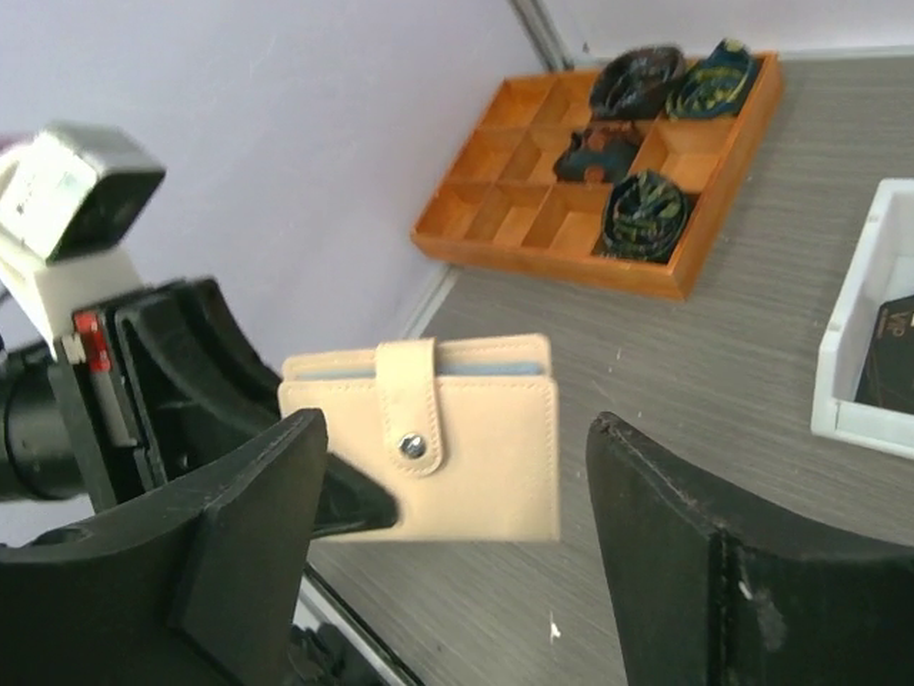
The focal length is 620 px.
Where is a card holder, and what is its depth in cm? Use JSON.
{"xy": [439, 408], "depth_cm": 22.3}
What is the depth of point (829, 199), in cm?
53.4
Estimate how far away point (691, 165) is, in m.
0.624
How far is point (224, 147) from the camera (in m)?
0.602
